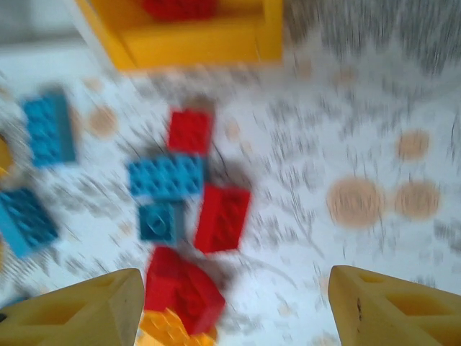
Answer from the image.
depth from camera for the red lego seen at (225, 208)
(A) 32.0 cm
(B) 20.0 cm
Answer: (B)
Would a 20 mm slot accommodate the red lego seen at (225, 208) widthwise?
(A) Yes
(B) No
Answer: (B)
